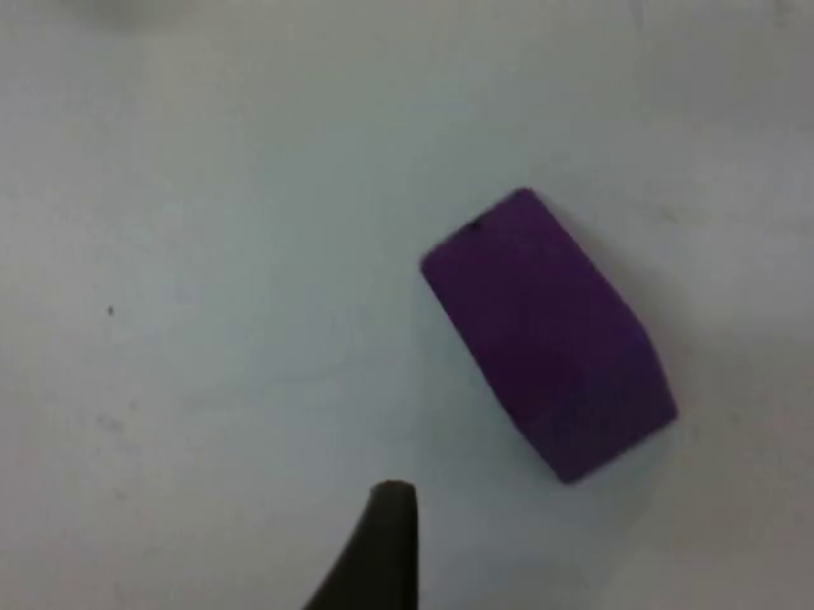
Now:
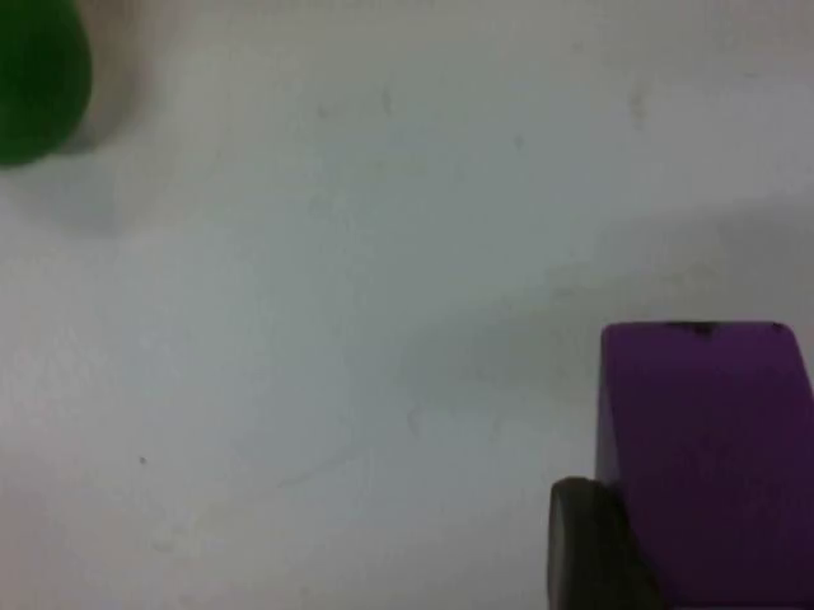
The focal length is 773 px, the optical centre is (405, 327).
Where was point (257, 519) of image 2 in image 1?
[220, 420]
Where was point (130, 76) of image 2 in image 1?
out of view
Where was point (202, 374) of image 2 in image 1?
[209, 210]
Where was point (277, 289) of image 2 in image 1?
[343, 128]
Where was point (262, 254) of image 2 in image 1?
[339, 74]
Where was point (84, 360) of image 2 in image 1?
[59, 139]
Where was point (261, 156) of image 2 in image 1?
out of view
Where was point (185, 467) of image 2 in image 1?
[148, 324]
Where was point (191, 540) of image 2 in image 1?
[127, 421]
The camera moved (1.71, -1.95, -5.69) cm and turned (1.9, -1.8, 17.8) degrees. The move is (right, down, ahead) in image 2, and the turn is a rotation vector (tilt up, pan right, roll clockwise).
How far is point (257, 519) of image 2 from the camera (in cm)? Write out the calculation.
In image 1: (220, 420)
Lens distortion: small
Corrected for the turn = (220, 420) rotated by (-1.9, 1.8, -17.8) degrees = (285, 493)
Shift in x = 285 - 257 = 28 px
Pixels from centre = 285 - 405 = -120 px
Depth = (focal length · move right - pixels from centre · move ahead) / shift = (773 · 1.71 - (-120) · (-5.69)) / 28 = (1321.83 - 682.8) / 28 = 639.03 / 28 = 22.8 cm
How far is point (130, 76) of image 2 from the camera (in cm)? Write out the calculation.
In image 1: out of view, so can't triangulate
Depth ≈ 20.4 cm
